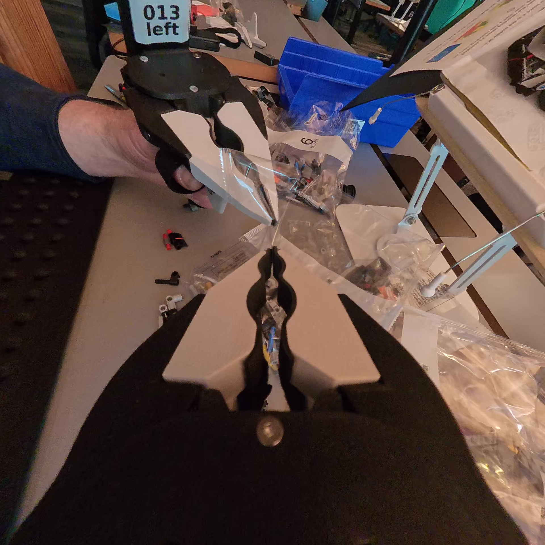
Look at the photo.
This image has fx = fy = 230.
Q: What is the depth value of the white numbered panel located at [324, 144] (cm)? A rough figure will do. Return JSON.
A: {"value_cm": 38}
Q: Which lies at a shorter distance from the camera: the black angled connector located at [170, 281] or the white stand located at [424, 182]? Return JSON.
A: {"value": "black angled connector"}
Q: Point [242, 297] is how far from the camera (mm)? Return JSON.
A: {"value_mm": 93}
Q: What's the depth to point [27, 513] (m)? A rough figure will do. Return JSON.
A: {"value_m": 0.15}
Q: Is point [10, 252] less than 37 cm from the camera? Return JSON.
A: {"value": true}
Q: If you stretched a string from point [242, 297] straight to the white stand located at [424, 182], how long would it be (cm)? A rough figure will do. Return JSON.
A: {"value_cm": 35}
